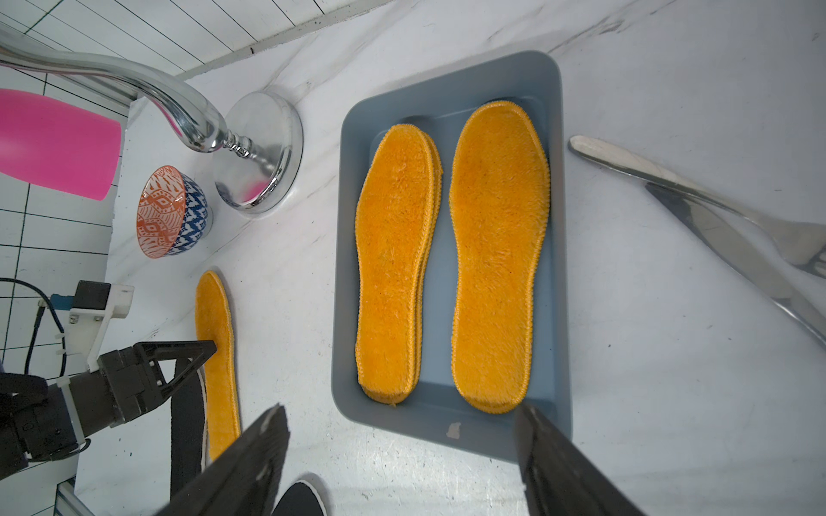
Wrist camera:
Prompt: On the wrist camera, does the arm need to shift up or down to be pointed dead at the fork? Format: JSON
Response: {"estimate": "up"}

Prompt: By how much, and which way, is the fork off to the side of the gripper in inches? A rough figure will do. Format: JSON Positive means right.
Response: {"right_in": 6}

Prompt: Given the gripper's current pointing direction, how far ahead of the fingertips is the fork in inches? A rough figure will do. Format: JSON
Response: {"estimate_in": 6}

